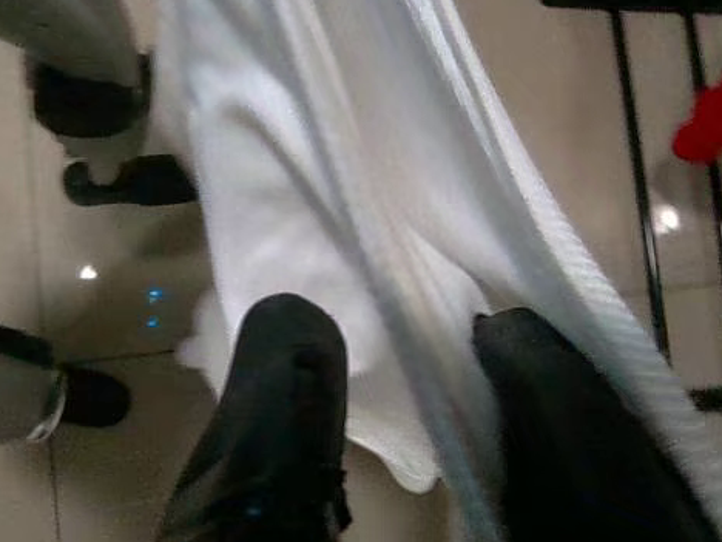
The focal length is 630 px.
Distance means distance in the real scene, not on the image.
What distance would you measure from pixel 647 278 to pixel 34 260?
2.822ft

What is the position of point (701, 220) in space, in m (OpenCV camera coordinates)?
(0.526, -0.079, 0.951)

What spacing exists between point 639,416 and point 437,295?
3.2 cm

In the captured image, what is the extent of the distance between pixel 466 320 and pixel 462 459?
0.90 inches

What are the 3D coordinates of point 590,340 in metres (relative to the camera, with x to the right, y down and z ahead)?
(0.029, 0.009, 0.078)

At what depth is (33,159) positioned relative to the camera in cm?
82.1

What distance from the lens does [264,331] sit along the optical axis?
84 mm

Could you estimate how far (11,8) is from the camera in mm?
367

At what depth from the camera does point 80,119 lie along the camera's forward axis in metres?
0.493

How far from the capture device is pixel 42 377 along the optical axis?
19.21 inches

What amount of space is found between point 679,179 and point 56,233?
0.912 m

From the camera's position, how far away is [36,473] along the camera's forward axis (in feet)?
2.529

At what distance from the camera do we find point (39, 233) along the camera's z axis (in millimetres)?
809

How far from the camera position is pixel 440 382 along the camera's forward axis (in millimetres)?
80

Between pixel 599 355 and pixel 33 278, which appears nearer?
pixel 599 355

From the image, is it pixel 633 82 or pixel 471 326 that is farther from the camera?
pixel 633 82

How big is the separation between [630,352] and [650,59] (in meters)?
1.062

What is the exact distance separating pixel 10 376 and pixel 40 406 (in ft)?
0.197

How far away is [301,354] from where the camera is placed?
0.255ft

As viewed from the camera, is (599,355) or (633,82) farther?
(633,82)

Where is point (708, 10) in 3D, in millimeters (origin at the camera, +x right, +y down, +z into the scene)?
(560, -420, 989)
